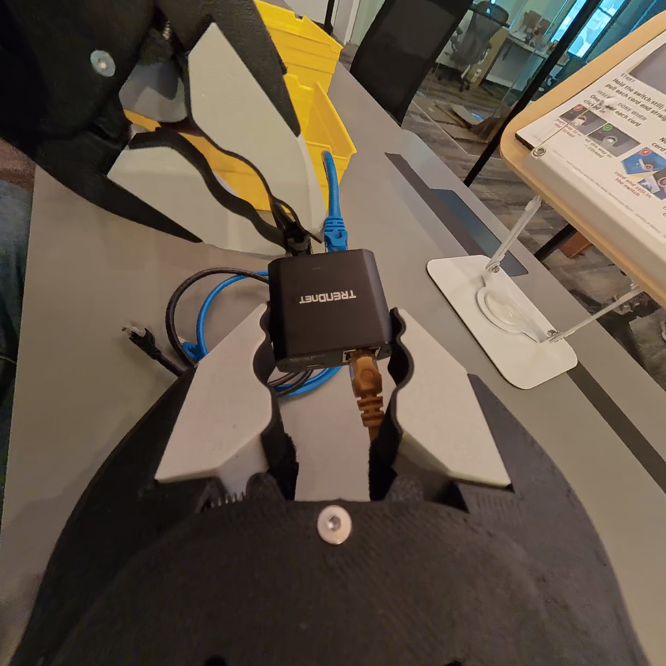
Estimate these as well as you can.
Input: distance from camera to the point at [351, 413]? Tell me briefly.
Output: It's about 26.7 cm away.
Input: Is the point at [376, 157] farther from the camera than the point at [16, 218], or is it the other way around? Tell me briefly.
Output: The point at [376, 157] is farther.
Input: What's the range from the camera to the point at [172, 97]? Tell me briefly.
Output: About 11.3 cm from the camera.
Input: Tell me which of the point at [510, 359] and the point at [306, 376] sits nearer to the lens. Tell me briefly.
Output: That would be the point at [306, 376].
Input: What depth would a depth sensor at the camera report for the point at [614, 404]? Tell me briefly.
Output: Around 38.7 cm.
